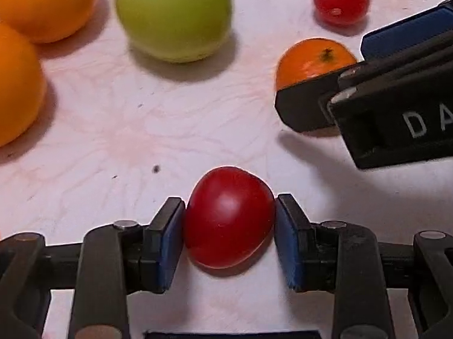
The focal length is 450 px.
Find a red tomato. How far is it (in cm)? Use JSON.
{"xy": [229, 218], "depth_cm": 13.5}
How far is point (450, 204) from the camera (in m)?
0.17
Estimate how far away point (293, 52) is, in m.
0.19
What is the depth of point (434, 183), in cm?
17.5
